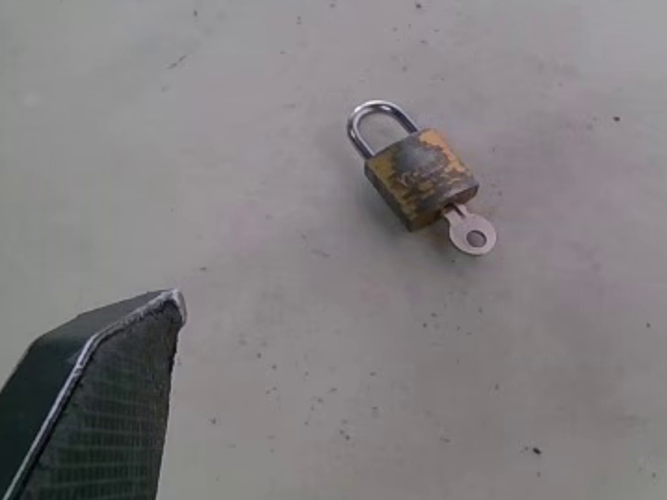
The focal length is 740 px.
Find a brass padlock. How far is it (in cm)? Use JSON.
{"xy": [418, 177], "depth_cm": 20.0}
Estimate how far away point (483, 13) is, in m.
0.242
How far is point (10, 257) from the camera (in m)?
0.193
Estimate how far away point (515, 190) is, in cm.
21.0
